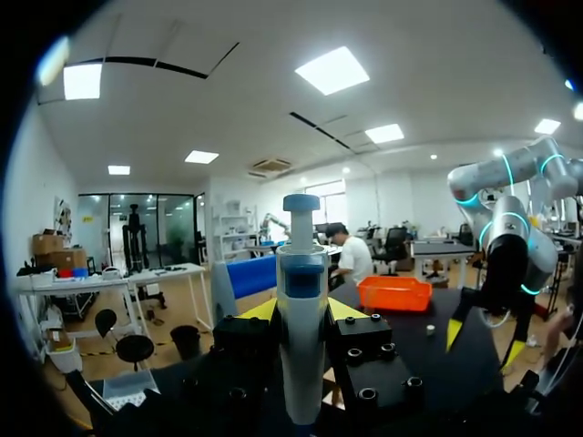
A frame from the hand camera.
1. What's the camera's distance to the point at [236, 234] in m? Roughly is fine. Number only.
4.9
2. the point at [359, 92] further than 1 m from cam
Yes
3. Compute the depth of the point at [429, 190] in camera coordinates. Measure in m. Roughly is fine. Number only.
4.3
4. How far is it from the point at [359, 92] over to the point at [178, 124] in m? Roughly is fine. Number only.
2.5
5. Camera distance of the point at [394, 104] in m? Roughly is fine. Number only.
2.0
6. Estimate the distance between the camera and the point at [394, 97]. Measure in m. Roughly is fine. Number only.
1.9
